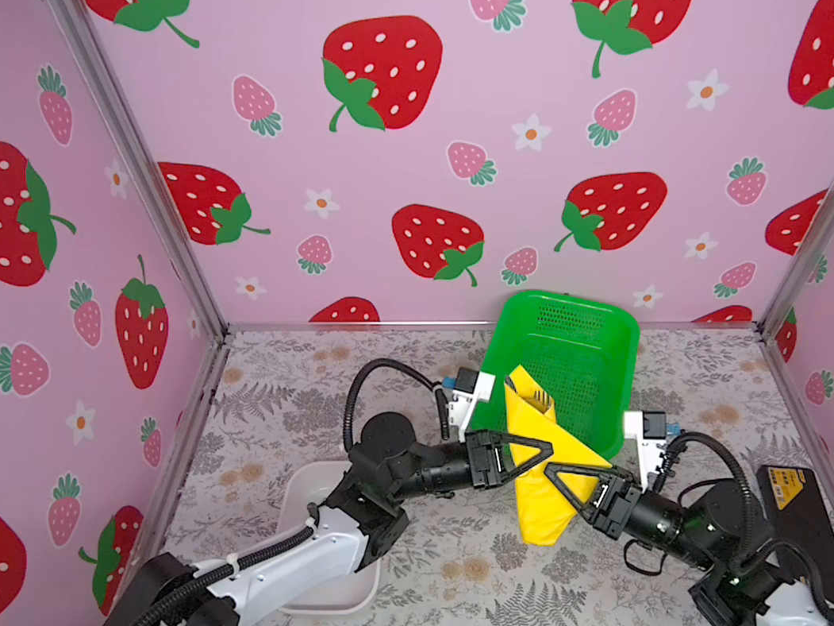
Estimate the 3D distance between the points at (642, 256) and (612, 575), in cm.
61.7
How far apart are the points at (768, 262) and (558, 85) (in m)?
0.573
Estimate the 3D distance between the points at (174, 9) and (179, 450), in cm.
72.7
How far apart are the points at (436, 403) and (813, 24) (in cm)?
77.6
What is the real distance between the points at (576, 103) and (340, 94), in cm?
37.4
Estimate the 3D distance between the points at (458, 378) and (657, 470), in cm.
25.4
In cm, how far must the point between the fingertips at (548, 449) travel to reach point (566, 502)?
6.7
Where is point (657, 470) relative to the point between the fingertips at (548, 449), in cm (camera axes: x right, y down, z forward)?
11.8, 2.0, -3.6
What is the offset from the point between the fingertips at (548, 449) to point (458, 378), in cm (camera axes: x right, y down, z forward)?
-10.9, -8.5, 0.6
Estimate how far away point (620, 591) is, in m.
0.884
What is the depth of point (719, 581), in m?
0.618
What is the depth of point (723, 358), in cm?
119.1
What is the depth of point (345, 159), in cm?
97.6
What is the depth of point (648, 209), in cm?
107.1
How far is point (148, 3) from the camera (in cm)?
81.0
